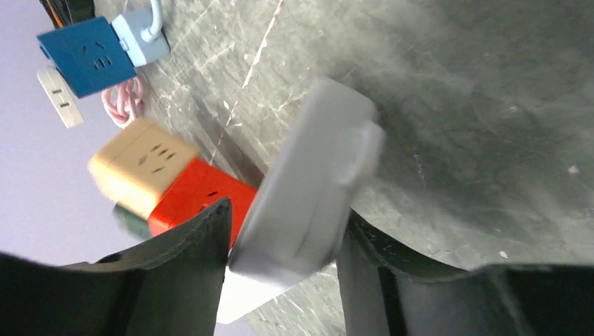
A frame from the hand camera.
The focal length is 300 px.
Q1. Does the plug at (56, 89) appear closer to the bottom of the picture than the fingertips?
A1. No.

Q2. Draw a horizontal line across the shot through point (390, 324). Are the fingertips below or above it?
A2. The fingertips appear above point (390, 324) in the shot.

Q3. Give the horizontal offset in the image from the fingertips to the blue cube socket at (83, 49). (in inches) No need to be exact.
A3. It comes to 8 in left.

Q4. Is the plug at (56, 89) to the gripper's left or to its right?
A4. From what I can see, left.

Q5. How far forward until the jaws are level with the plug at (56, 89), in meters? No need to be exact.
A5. 0.15 m more.

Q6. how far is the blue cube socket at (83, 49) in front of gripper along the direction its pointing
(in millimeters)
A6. Around 186 mm to go.

